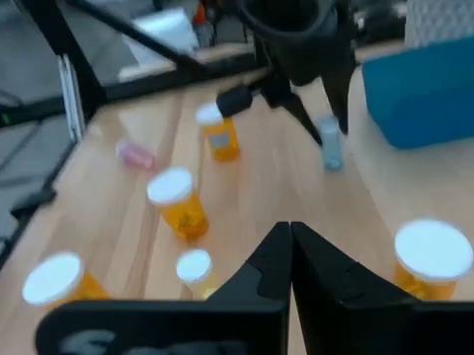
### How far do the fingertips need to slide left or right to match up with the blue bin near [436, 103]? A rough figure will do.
right 17 cm

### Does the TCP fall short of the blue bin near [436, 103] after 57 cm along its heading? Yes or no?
no

